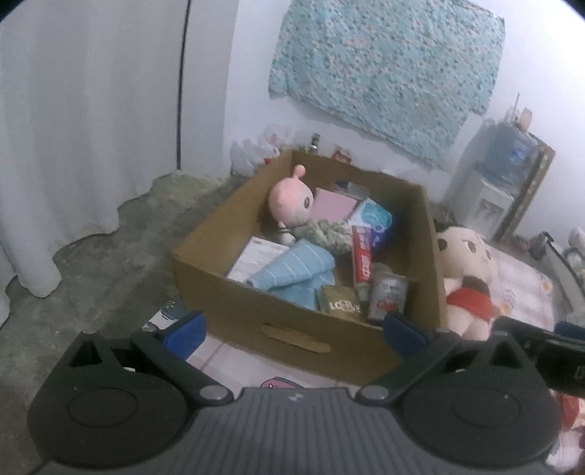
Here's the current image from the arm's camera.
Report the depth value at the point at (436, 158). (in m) 1.561
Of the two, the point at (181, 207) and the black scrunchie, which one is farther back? no black scrunchie visible
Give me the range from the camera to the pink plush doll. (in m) 0.449
